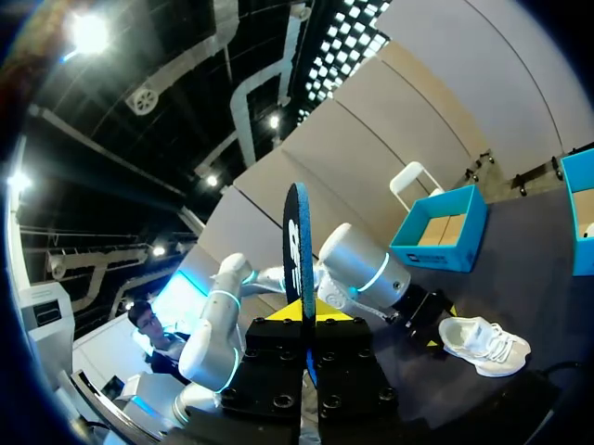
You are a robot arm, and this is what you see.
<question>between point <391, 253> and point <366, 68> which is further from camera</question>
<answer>point <366, 68></answer>
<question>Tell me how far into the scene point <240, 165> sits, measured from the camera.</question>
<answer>approx. 594 cm</answer>
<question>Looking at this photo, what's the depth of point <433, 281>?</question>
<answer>approx. 62 cm</answer>
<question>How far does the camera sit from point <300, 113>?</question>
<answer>approx. 530 cm</answer>
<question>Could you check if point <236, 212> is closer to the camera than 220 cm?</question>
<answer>yes</answer>
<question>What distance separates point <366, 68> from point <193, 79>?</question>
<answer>approx. 337 cm</answer>
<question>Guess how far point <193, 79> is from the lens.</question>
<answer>approx. 254 cm</answer>
